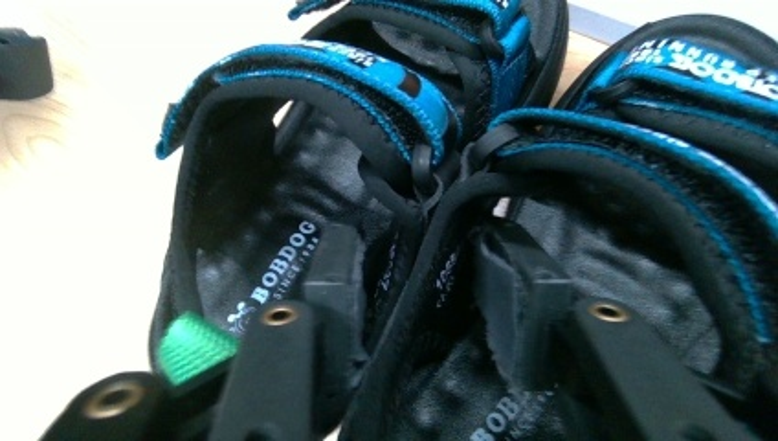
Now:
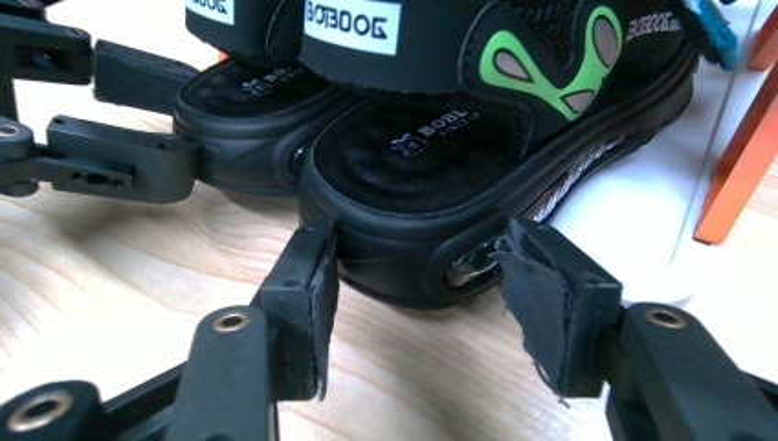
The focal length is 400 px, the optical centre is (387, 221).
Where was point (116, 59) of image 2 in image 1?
moved
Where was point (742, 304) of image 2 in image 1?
out of view
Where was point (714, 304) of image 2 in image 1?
out of view
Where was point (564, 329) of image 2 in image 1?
on the gripper
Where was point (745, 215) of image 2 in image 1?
out of view
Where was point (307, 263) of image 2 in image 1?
on the gripper
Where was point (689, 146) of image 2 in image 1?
out of view
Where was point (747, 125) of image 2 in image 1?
out of view
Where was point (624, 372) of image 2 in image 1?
on the gripper
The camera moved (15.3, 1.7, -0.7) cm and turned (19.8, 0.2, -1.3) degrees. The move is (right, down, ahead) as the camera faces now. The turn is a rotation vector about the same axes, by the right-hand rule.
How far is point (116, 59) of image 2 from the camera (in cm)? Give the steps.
In image 1: it moved, so can't triangulate
Depth by eye ≈ 15.4 cm
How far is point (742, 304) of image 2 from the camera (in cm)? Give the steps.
In image 1: out of view, so can't triangulate
Depth by eye ≈ 11.9 cm
